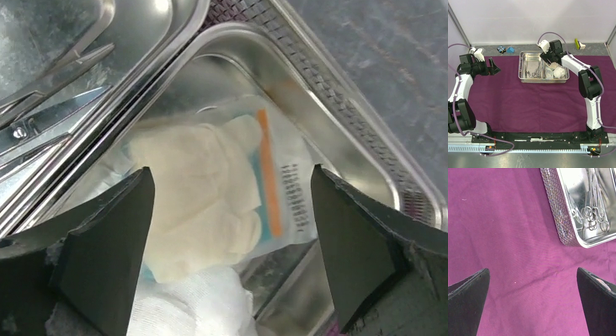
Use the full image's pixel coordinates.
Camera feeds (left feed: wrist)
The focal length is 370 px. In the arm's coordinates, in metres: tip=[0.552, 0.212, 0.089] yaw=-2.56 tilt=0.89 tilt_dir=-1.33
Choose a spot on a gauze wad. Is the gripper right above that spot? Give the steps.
Gauze wad: pixel (192, 306)
Where the gripper would land: (201, 162)
Gap right in the picture ≈ -0.003 m
Gap up in the picture ≈ -0.082 m
Picture right, in the arm's axes = (cos(yaw), sin(yaw)) = (cos(-2.56), sin(-2.56)) = (-0.836, -0.549)
Picture up, in the arm's axes = (-sin(yaw), cos(yaw)) = (0.549, -0.836)
Move = gap right * picture right + gap up * picture up = -0.003 * (-0.836, -0.549) + (-0.082) * (0.549, -0.836) = (-0.043, 0.070) m
Target = tip + move = (0.552, 0.212) + (-0.043, 0.070) = (0.509, 0.282) m
Distance to move = sqrt((-0.043)^2 + 0.070^2) = 0.082 m
Lined up (within 0.02 m)? 0.082 >= 0.02, so no
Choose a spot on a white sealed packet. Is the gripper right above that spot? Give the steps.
White sealed packet: pixel (284, 184)
Where the gripper would land: (201, 162)
Gap right in the picture ≈ 0.057 m
Gap up in the picture ≈ -0.018 m
Picture right, in the arm's axes = (cos(yaw), sin(yaw)) = (cos(-2.56), sin(-2.56)) = (-0.836, -0.549)
Picture up, in the arm's axes = (-sin(yaw), cos(yaw)) = (0.549, -0.836)
Move = gap right * picture right + gap up * picture up = 0.057 * (-0.836, -0.549) + (-0.018) * (0.549, -0.836) = (-0.058, -0.016) m
Target = tip + move = (0.552, 0.212) + (-0.058, -0.016) = (0.494, 0.196) m
Distance to move = sqrt((-0.058)^2 + (-0.016)^2) = 0.060 m
Lined up (within 0.02 m)? 0.060 >= 0.02, so no
